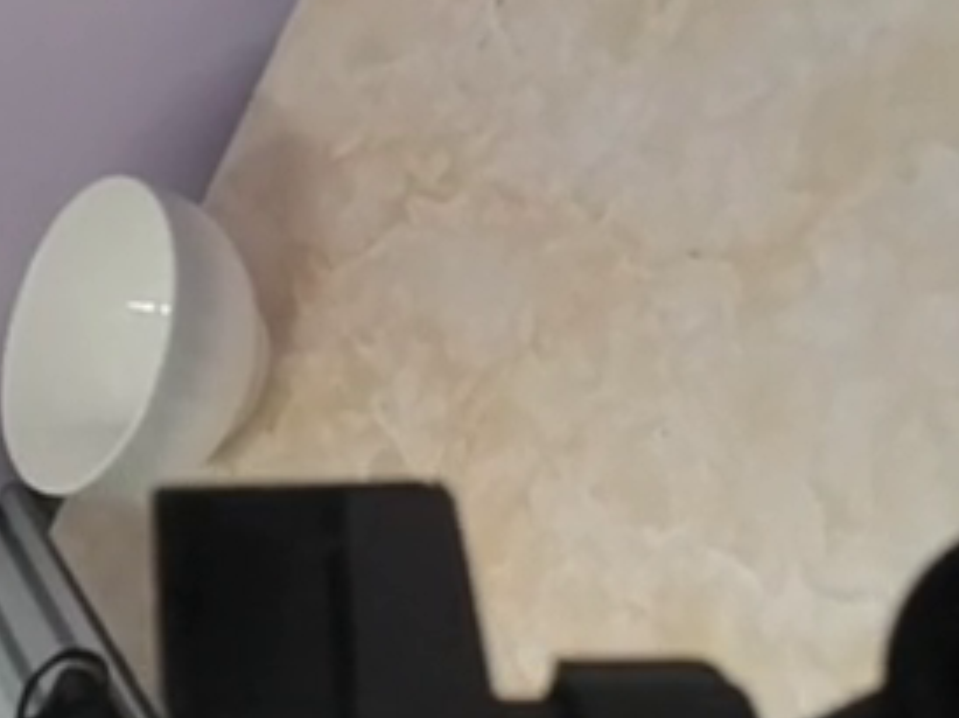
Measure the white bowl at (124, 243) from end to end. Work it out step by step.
Real span ≈ 11.3 cm
Opposite edges: (133, 180), (133, 495)
Apparent span = 495 - 180 = 315 px
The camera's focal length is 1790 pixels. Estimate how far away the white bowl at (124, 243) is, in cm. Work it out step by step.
Distance = focal length · real span / apparent span = 1790 · 11.3 / 315 = 64.2 cm
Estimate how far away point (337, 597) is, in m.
0.135
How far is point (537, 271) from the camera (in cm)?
54.7
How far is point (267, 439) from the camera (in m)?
0.639
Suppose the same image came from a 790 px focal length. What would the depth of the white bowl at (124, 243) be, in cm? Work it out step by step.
Distance = focal length · real span / apparent span = 790 · 11.3 / 315 = 28.3 cm
